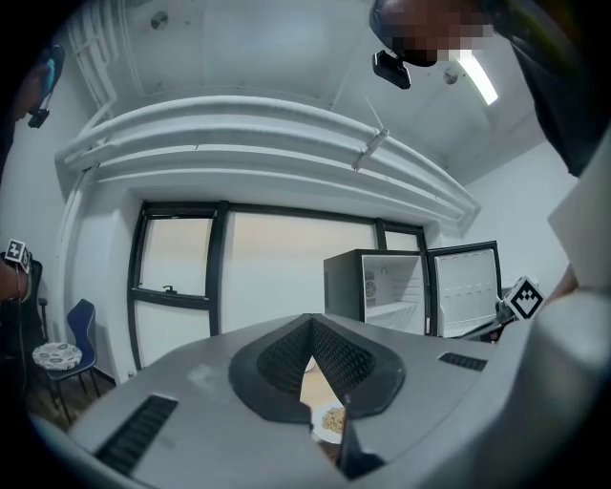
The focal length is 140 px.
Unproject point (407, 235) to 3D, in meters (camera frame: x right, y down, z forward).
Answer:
(1.395, -0.124, 1.794)

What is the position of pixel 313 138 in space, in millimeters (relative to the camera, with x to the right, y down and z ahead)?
(40, -710, 846)

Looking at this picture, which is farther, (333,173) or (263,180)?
(333,173)

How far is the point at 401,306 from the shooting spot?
0.586 m

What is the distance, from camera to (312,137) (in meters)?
0.843

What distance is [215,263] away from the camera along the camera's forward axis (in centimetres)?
103.8

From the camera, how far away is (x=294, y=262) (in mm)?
1276

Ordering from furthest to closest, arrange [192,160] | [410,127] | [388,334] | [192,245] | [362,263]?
[410,127] → [192,245] → [192,160] → [362,263] → [388,334]

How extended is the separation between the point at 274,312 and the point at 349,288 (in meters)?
0.834

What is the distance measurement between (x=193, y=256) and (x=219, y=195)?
56.6 cm

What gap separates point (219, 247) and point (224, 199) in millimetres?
436

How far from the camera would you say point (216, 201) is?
45.56 inches

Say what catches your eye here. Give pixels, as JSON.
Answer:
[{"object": "grain plate", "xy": [331, 420]}]

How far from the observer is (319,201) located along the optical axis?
125.5 cm

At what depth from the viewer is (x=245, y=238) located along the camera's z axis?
4.015 feet

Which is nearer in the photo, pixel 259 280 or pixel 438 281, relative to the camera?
pixel 438 281

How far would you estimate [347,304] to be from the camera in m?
0.546

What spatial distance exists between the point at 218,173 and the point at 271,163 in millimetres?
437
